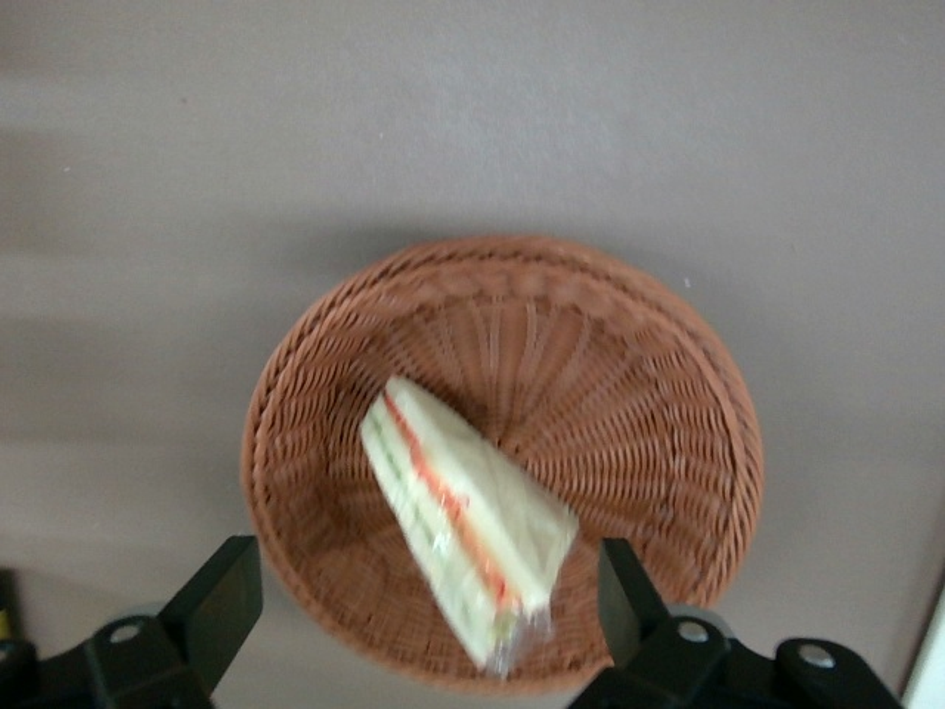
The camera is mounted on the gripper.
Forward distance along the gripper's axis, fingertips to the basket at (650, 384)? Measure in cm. 18.4
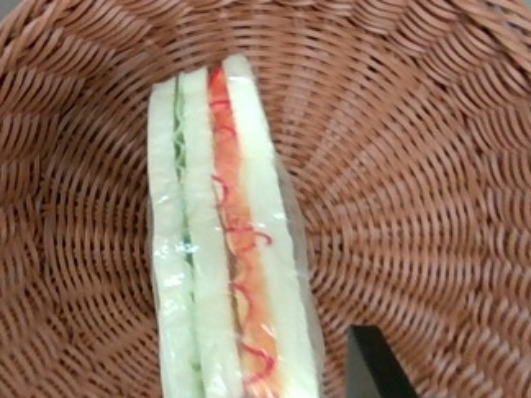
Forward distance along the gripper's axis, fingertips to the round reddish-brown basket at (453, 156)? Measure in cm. 13.6
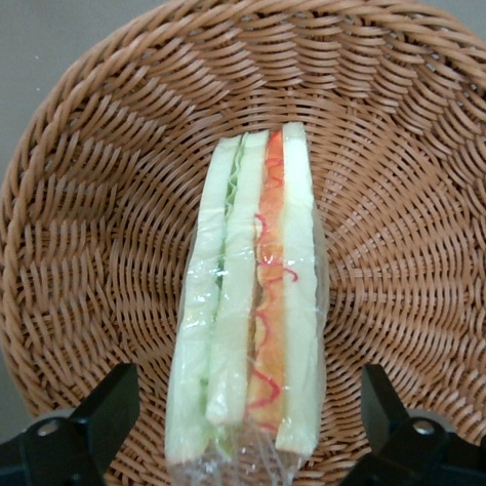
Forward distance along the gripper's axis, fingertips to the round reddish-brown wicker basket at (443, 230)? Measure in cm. 6.8
